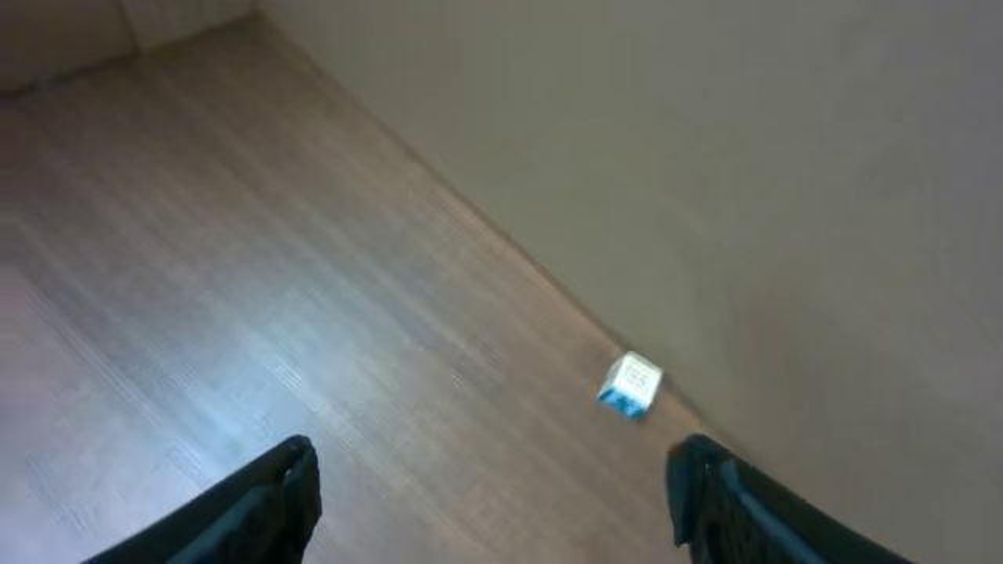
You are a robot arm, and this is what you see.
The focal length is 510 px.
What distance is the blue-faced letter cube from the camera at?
The blue-faced letter cube sits about 0.367 meters away.

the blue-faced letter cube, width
0.037 meters or so.

